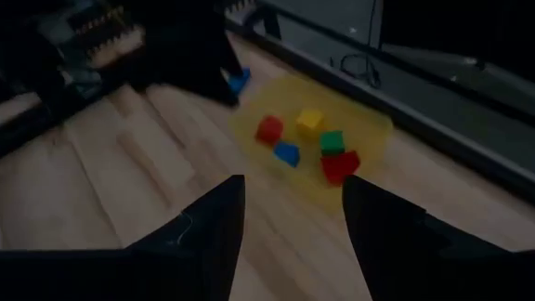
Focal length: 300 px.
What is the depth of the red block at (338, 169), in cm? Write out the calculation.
Physical size ≈ 4.3 cm
Edge pixels: (324, 172), (358, 166)
Size in pixels = √((358 - 324)² + (172 - 166)²) = 35 px
Depth = focal length · physical size / size in pixels = 300 · 4.3 / 35 = 36.9 cm
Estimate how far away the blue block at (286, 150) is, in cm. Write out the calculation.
Physical size ≈ 3.8 cm
Edge pixels: (276, 144), (299, 159)
Size in pixels = √((299 - 276)² + (159 - 144)²) = 27 px
Depth = focal length · physical size / size in pixels = 300 · 3.8 / 27 = 42.2 cm
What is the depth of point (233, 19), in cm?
66.8
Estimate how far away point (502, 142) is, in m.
1.31
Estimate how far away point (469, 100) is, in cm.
148.2
